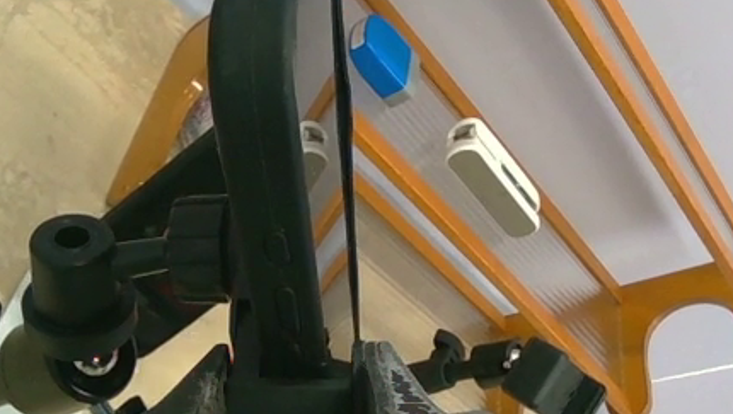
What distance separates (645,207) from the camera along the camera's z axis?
729mm

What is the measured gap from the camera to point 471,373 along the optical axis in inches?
17.52

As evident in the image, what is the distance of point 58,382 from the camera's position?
0.597 feet

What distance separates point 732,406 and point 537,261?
0.518 meters

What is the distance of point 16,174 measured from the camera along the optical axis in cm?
43.1

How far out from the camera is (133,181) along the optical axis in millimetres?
471

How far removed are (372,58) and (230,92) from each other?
38.3 cm

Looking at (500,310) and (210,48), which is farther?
(500,310)

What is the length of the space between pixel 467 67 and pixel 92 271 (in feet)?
1.620

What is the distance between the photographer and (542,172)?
2.309ft

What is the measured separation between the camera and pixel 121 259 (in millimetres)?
170

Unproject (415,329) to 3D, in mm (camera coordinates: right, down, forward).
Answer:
(47, 121, 722)

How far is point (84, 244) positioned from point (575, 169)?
0.593 metres

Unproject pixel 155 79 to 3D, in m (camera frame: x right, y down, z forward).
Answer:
(-0.159, -0.096, 0.550)

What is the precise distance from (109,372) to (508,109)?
519 mm

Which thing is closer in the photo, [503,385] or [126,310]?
[126,310]

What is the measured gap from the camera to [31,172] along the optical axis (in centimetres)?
44.0

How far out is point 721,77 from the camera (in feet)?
2.010

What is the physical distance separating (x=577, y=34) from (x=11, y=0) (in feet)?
1.161

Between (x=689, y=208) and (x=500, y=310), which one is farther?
(x=500, y=310)

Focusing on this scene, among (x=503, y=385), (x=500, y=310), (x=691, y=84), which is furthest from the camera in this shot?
(x=500, y=310)

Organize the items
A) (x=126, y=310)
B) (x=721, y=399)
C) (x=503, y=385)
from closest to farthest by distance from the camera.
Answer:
(x=126, y=310)
(x=503, y=385)
(x=721, y=399)

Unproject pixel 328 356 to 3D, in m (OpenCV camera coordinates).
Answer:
(-0.007, 0.026, 0.126)
